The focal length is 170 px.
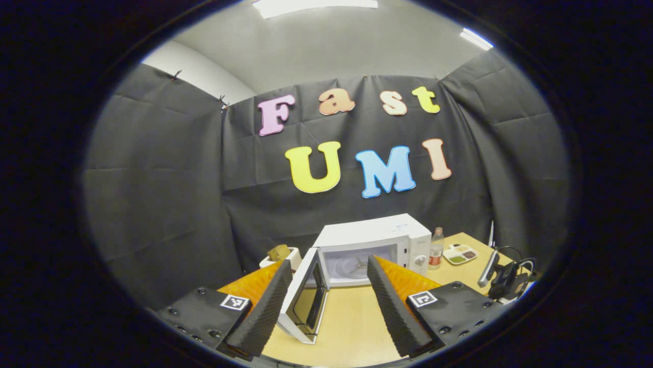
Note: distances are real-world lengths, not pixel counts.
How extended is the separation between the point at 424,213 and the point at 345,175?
606 mm

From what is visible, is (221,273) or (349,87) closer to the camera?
(221,273)

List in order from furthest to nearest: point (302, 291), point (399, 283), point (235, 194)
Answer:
point (235, 194)
point (302, 291)
point (399, 283)

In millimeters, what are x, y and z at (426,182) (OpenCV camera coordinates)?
(670, -37, 930)

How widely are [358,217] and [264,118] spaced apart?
1043 mm

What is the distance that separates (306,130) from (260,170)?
17.33 inches

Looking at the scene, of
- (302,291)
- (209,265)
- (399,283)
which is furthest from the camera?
(209,265)

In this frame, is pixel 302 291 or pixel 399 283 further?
pixel 302 291

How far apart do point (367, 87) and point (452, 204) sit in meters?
1.178

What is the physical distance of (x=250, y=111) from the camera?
1071 mm

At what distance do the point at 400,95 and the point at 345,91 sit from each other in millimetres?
444

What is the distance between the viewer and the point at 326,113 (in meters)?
1.038

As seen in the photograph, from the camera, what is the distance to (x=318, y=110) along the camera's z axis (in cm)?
104.5

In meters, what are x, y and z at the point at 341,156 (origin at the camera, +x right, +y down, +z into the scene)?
(0.100, -0.218, 1.006)

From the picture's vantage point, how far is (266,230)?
0.982m

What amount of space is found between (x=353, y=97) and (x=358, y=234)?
41.42 inches

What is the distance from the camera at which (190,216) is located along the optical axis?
676mm

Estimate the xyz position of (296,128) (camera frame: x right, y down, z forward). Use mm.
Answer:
(-201, -461, 1050)

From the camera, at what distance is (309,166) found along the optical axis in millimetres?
1005

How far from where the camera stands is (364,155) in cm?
98.6

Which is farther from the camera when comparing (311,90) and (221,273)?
(311,90)

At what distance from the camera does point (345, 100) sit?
3.364 ft

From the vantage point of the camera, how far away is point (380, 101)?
39.19 inches
